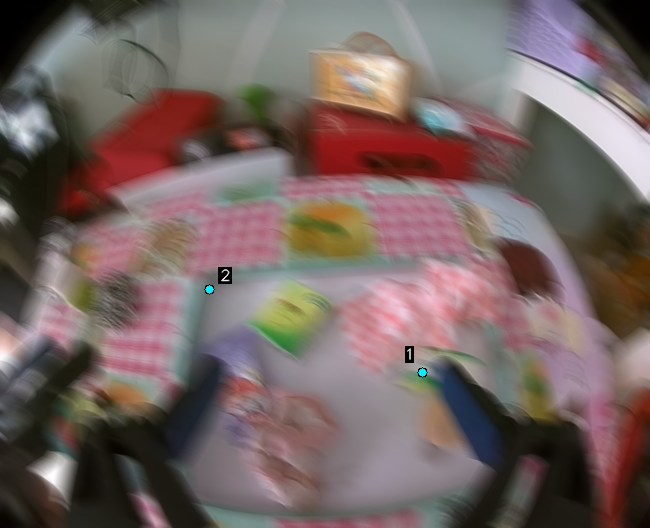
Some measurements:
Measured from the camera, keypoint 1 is 15cm away.
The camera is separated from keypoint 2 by 25cm.
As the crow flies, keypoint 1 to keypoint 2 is 22cm.
